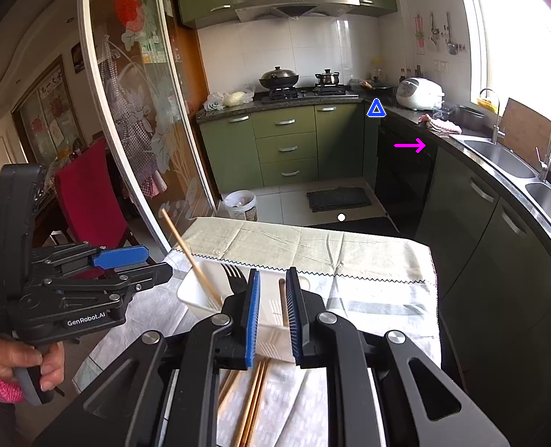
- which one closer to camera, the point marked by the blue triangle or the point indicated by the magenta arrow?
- the point indicated by the magenta arrow
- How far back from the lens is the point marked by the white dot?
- around 1621 mm
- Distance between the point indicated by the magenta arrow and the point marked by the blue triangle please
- around 550 mm
